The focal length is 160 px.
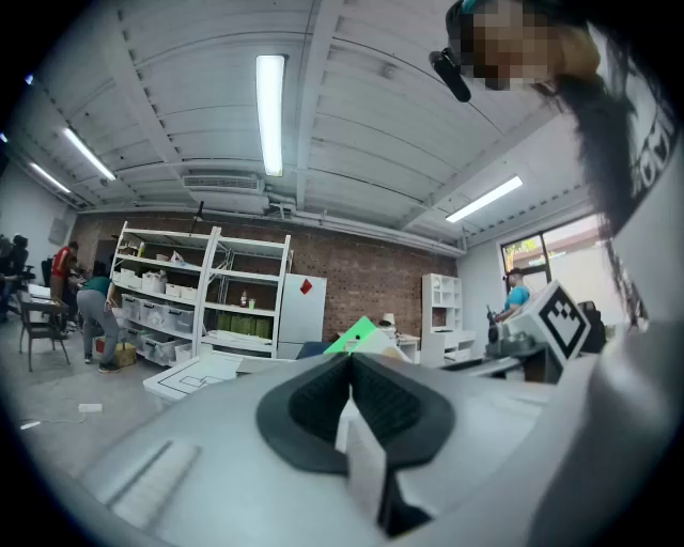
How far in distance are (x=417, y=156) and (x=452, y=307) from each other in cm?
285.3

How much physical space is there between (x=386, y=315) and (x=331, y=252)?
1.429 metres

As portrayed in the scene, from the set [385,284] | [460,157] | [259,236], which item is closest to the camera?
[460,157]

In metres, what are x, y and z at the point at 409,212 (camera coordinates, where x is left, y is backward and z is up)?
(-1.182, -2.686, 1.102)

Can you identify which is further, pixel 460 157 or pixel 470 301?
pixel 470 301

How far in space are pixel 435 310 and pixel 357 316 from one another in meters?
1.742

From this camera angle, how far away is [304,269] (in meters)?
2.591

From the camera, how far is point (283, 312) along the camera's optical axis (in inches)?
71.47

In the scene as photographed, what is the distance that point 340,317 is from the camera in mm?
2606

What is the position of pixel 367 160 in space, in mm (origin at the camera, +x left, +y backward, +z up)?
(-279, -1728, 1376)

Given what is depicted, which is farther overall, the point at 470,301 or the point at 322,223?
the point at 470,301

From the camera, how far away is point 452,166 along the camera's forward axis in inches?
62.12

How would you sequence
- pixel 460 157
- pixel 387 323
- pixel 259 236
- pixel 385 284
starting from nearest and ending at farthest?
pixel 460 157 < pixel 387 323 < pixel 259 236 < pixel 385 284

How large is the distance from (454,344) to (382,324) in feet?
4.911

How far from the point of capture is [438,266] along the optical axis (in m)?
3.417

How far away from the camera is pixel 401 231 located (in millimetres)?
2948

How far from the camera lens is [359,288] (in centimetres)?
279.4

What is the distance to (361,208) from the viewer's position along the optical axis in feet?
8.958

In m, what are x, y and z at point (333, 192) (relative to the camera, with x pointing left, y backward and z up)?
(0.160, -2.360, 1.256)

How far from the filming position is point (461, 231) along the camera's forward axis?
120.52 inches

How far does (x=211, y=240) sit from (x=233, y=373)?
5.998 feet

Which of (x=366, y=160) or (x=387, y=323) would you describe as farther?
(x=387, y=323)

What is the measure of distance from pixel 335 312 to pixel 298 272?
0.878m
